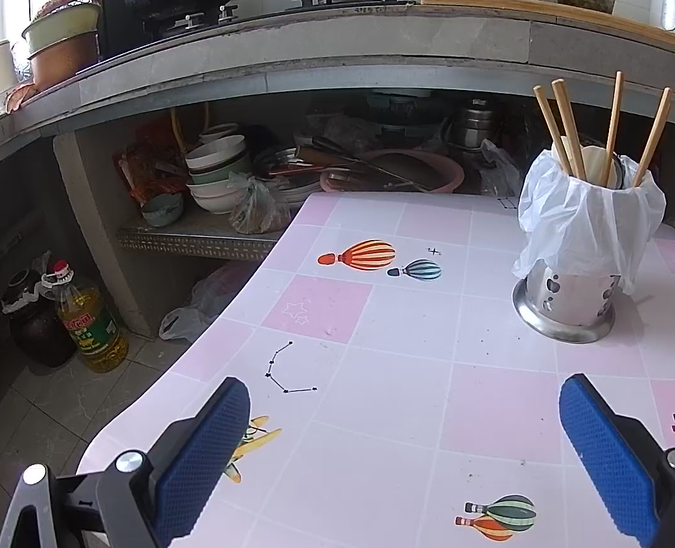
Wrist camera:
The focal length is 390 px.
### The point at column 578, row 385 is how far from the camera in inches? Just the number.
3.5

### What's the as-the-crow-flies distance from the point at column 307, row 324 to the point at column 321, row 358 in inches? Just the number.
2.0

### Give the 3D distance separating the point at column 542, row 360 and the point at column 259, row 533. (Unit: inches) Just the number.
11.2

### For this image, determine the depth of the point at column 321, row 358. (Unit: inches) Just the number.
14.2

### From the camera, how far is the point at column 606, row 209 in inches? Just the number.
9.9

